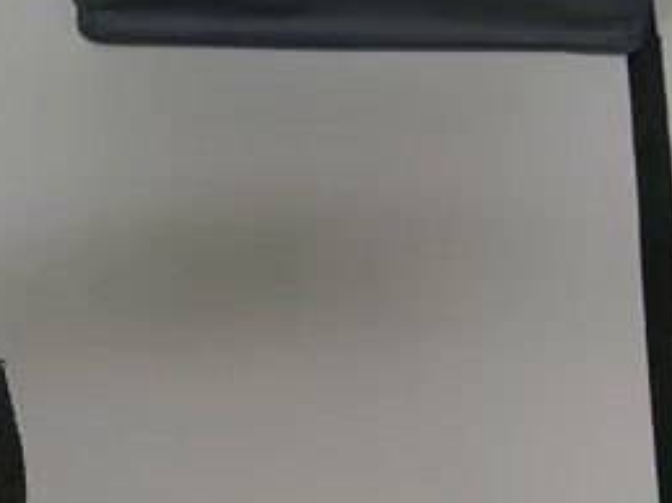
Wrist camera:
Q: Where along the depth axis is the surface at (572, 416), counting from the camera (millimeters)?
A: 441 millimeters
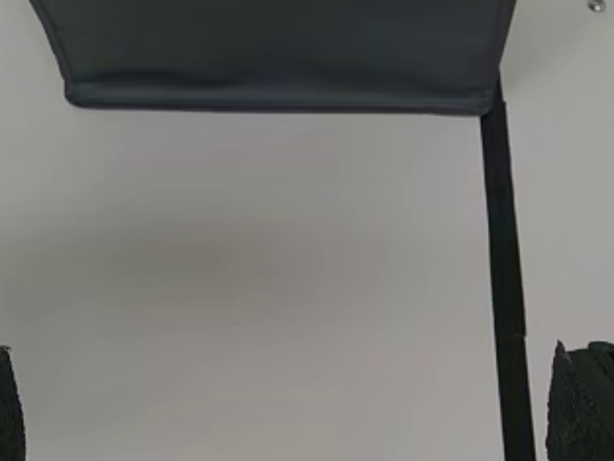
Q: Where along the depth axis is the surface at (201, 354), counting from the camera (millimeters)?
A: 460 millimeters
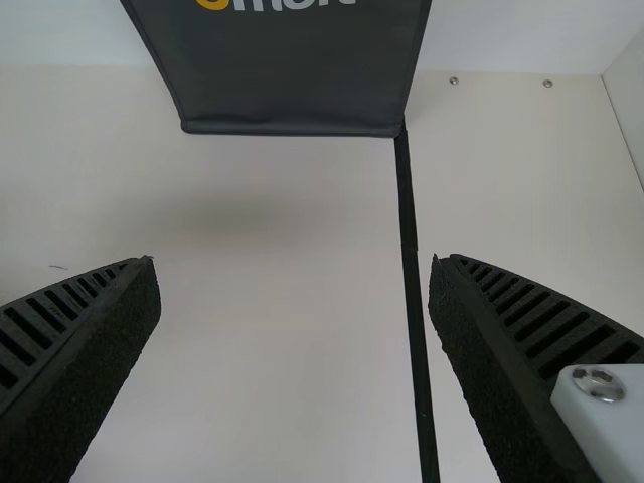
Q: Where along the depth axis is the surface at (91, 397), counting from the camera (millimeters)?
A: 77 millimeters
